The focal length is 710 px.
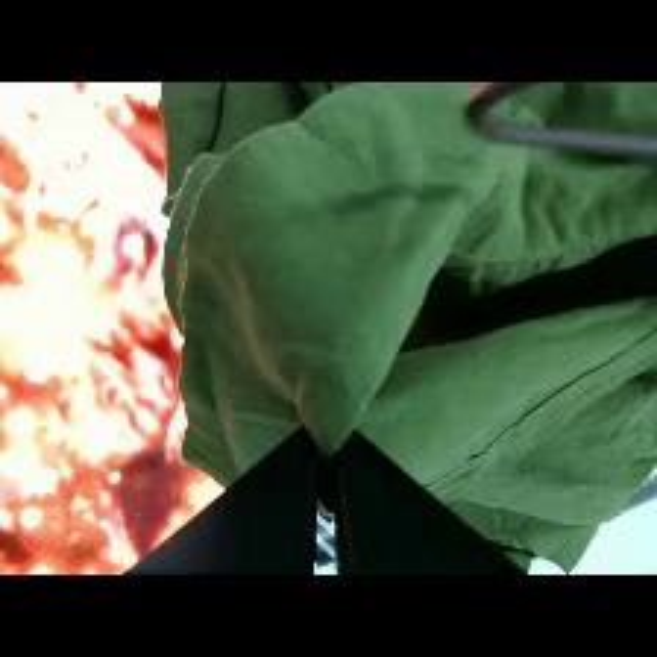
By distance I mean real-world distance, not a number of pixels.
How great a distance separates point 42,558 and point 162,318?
12.2 cm

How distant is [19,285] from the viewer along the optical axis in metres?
0.297

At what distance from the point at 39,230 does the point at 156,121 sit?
7.1 centimetres

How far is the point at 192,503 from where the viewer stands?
34.5 centimetres

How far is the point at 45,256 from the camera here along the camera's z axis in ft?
0.985

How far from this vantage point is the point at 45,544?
319 millimetres

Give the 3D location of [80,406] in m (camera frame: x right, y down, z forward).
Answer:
(-0.101, 0.030, 0.316)

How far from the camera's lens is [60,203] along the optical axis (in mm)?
300

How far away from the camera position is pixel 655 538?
51.1 cm

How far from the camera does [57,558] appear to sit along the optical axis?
0.322m

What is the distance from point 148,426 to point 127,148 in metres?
0.127

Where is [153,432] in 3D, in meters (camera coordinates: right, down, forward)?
(-0.072, 0.044, 0.332)

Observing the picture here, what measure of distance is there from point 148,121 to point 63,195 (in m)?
0.050

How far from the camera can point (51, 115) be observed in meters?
0.295

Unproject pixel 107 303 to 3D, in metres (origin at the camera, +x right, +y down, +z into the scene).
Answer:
(-0.089, -0.016, 0.314)

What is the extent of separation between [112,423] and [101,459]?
17mm

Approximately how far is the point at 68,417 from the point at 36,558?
6.6 centimetres

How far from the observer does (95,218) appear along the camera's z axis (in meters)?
0.307
